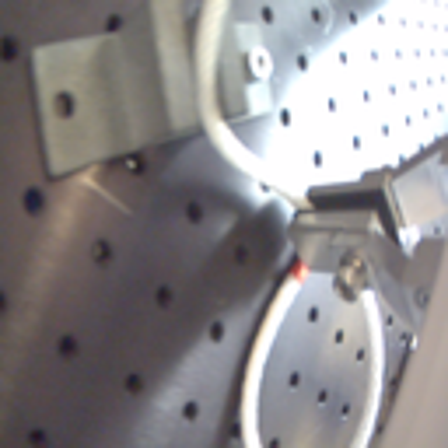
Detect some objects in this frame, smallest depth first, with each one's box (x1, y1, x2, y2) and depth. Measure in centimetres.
1. metal bracket: [32, 0, 273, 175]; 10.2 cm
2. white cable: [196, 0, 308, 206]; 10.4 cm
3. white cable: [242, 273, 301, 448]; 14.4 cm

